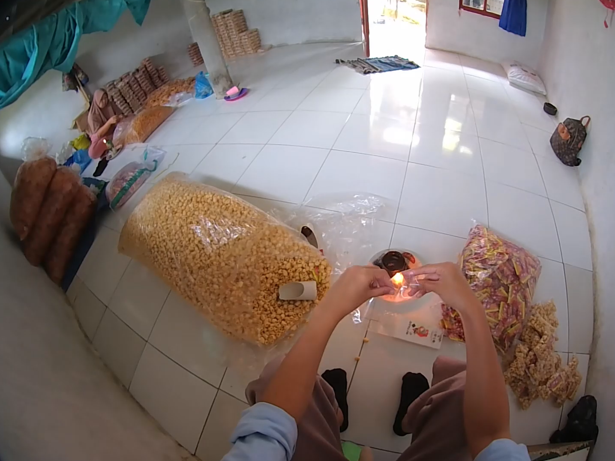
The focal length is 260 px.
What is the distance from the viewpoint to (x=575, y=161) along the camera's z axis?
945mm

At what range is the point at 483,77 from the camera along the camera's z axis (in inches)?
69.56

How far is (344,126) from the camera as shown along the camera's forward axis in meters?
1.465

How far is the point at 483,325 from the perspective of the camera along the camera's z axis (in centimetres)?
29.5

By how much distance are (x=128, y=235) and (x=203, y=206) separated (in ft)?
1.289

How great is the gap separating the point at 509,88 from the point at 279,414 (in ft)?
8.965

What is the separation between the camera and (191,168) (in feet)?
4.784

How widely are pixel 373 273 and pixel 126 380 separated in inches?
44.09

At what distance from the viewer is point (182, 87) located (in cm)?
254.2

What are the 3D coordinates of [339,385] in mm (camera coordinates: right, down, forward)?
(83, 454, 670)

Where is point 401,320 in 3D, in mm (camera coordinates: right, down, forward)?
(285, 276, 737)

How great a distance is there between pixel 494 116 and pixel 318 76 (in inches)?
56.98

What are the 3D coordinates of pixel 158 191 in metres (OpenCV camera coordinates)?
(-0.587, -0.157, 0.905)

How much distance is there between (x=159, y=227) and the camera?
81.2cm

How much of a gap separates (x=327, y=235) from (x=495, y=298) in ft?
2.004

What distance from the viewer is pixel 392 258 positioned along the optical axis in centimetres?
81.0

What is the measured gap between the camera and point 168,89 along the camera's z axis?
2531 mm

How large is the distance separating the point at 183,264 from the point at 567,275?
4.943ft
